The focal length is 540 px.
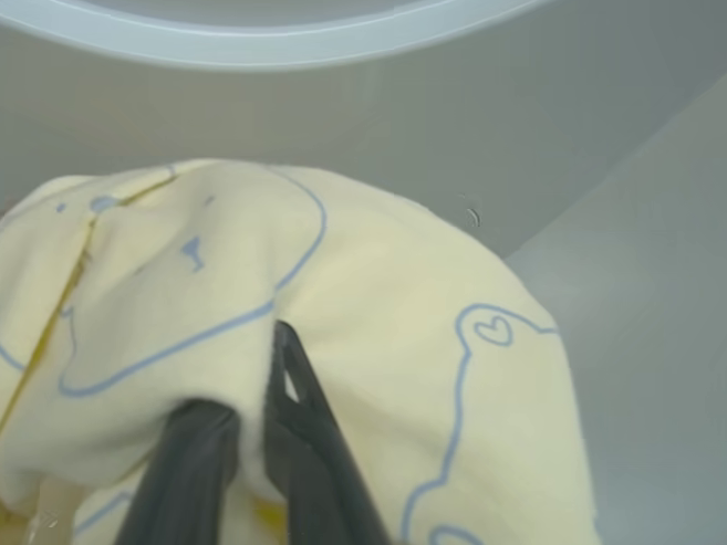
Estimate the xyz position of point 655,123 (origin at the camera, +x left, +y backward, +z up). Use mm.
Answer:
(-161, -340, 84)

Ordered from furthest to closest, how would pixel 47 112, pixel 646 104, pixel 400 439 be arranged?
pixel 646 104
pixel 47 112
pixel 400 439

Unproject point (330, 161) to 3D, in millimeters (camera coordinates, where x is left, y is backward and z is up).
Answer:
(19, -314, 63)

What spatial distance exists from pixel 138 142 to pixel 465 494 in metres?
0.241

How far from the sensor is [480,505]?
98 mm

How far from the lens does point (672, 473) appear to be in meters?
0.522

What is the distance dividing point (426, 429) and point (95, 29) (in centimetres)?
21.9

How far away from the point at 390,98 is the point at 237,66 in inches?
3.12

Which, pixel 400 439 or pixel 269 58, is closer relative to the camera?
pixel 400 439

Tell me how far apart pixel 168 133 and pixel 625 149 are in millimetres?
269

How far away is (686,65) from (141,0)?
0.878 ft

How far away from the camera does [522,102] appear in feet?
0.994

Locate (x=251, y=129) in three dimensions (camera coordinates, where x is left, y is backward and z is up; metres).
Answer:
(0.058, -0.279, 0.074)

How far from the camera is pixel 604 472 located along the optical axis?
49.4 cm

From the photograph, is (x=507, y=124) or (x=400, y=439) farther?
(x=507, y=124)

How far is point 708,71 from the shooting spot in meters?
0.311

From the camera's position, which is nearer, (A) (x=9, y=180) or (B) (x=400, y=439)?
(B) (x=400, y=439)

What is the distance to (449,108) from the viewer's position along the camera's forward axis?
295mm

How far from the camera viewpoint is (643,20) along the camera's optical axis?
0.270m

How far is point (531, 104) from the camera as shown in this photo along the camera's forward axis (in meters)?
0.306

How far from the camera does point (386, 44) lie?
0.258 m

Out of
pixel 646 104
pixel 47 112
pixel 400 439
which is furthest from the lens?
pixel 646 104

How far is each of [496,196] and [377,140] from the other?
108mm
